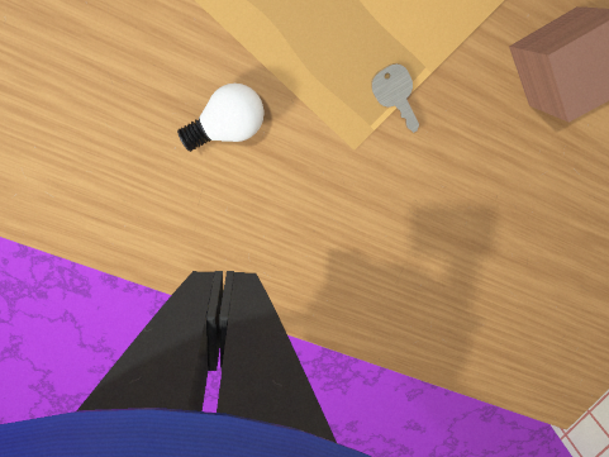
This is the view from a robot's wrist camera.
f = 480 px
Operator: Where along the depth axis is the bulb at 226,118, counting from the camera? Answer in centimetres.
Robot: I'd estimate 28.3cm.
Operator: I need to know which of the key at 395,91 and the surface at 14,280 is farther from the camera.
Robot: The surface at 14,280 is further.
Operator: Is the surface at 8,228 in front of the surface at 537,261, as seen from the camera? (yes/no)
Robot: Yes.
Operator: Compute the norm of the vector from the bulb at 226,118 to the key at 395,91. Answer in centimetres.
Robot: 11.4cm
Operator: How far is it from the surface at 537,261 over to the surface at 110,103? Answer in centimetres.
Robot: Somewhere around 34.8cm.
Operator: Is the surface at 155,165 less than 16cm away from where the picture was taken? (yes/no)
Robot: No.
